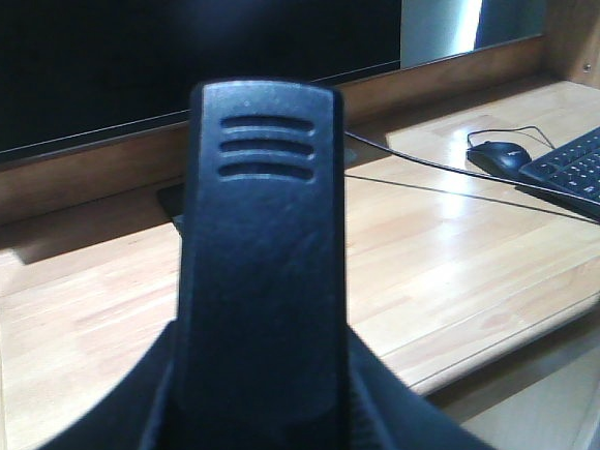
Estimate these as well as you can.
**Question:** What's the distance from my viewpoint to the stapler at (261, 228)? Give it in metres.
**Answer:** 0.098 metres

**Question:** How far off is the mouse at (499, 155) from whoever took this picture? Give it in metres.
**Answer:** 0.754 metres

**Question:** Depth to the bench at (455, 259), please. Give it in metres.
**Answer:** 0.597 metres

